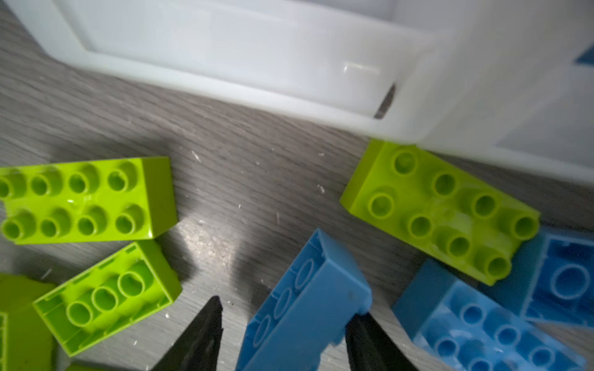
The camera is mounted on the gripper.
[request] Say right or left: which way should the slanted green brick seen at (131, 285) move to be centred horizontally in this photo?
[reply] Right
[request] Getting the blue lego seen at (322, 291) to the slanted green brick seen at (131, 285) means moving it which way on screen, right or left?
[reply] Left
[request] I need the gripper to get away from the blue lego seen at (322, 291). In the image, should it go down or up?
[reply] Down
